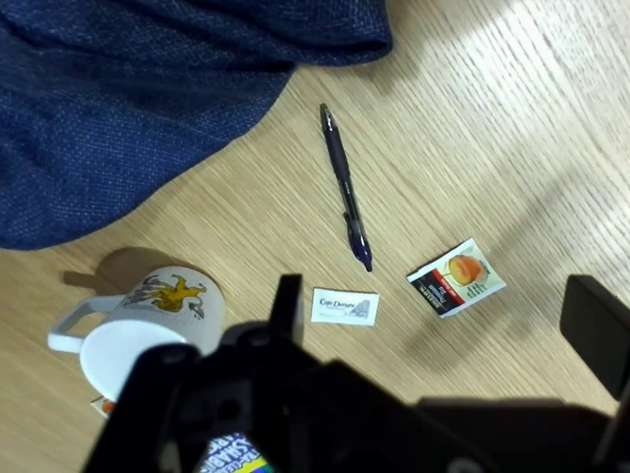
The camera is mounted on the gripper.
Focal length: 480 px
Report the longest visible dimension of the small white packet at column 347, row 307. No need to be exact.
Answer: In real life, the small white packet at column 347, row 307 is about 2in long.
